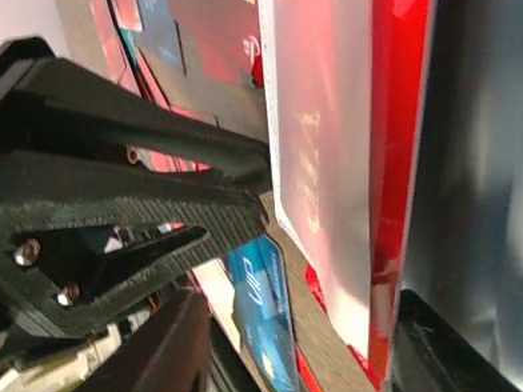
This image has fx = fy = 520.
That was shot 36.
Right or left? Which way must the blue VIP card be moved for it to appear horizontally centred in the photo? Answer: Right
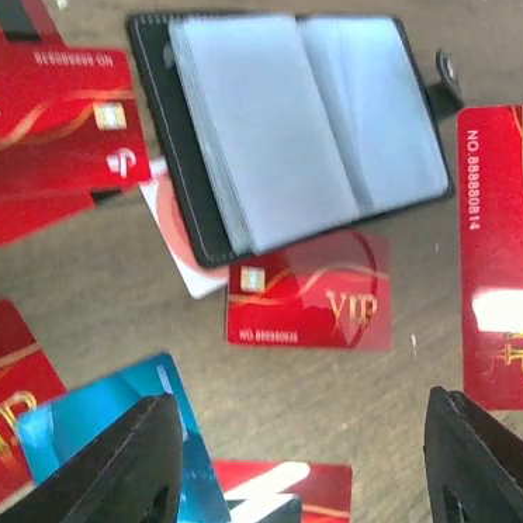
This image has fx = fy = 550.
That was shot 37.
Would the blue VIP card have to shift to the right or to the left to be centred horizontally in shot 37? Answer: Right
